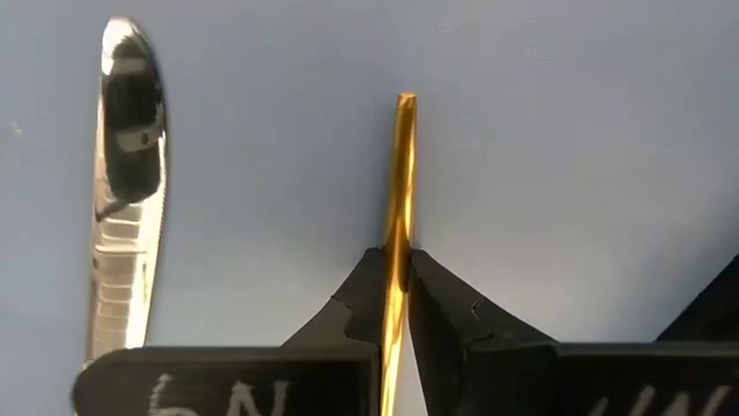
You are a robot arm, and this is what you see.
* **estimated 3D distance, point (24, 36) to point (572, 188):** 13.4 cm
* **distance from camera to point (165, 168):** 9.7 cm
* **estimated depth of point (572, 188):** 9.8 cm
* **3D distance between point (52, 279) and point (165, 168):** 6.0 cm
* **point (120, 136) camera range:** 9.3 cm
* **3D distance between point (420, 135) and point (713, 228):** 8.6 cm
